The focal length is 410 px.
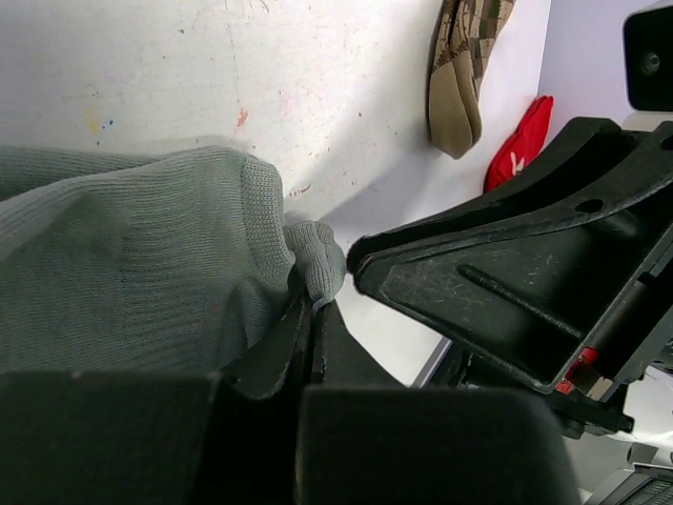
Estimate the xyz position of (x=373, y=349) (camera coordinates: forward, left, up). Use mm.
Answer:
(265, -25, -61)

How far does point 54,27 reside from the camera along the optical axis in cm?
8.5

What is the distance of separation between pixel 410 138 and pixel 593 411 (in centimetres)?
29.6

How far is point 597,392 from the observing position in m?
0.14

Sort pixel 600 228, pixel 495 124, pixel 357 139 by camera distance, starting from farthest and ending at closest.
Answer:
1. pixel 495 124
2. pixel 357 139
3. pixel 600 228

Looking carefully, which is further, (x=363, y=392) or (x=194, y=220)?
(x=194, y=220)

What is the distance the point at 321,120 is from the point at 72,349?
0.12 meters

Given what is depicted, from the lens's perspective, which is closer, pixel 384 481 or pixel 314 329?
pixel 384 481

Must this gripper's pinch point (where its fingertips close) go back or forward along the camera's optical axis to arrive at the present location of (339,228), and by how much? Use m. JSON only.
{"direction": "forward", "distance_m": 0.048}

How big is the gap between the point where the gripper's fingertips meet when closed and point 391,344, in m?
0.15

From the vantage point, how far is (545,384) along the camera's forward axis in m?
0.14

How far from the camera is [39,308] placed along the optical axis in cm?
9.1

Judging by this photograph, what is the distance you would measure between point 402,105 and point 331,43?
0.07 meters

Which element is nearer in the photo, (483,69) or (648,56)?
(648,56)

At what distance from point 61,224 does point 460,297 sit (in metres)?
0.12

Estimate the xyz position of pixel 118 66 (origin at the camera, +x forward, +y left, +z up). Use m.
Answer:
(0.098, 0.052, 0.045)

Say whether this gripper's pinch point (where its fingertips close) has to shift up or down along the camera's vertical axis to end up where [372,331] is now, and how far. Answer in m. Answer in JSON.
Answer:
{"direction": "down", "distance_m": 0.030}

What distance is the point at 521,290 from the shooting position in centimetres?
14.1

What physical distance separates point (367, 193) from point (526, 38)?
1.060ft

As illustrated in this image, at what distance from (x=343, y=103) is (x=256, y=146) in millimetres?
55

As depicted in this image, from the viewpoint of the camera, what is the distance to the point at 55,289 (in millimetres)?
93

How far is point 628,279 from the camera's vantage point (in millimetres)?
131

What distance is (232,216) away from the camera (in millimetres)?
133

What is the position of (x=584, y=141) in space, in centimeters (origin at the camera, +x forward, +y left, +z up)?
(15.8, -9.7, 4.4)

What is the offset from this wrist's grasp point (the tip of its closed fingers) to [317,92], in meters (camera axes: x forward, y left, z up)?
(0.011, 0.001, 0.082)

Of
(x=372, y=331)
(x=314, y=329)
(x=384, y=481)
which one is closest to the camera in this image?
(x=384, y=481)

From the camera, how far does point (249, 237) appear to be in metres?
0.14
